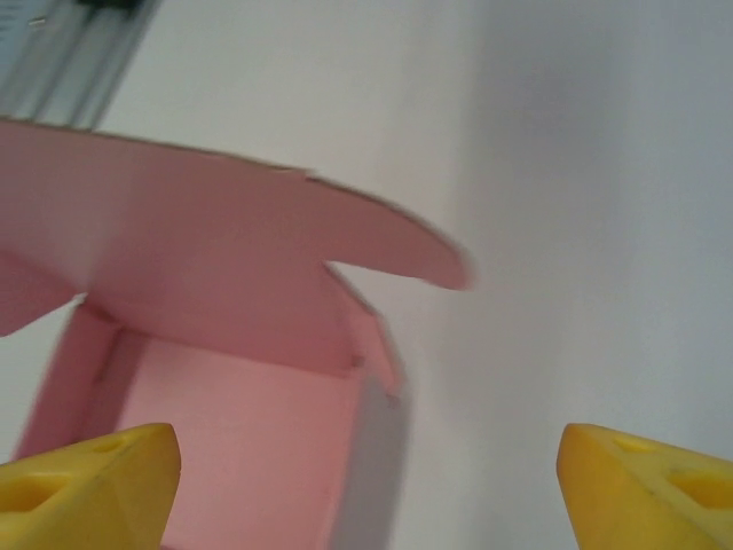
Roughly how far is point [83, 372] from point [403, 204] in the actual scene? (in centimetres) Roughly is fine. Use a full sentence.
The vector from point [83, 372] to point [403, 204] has a length of 20 cm.

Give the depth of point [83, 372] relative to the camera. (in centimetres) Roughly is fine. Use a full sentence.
The camera sees point [83, 372] at a depth of 24 cm.

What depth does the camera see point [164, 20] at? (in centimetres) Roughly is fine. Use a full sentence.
In this image, the depth of point [164, 20] is roughly 34 cm.

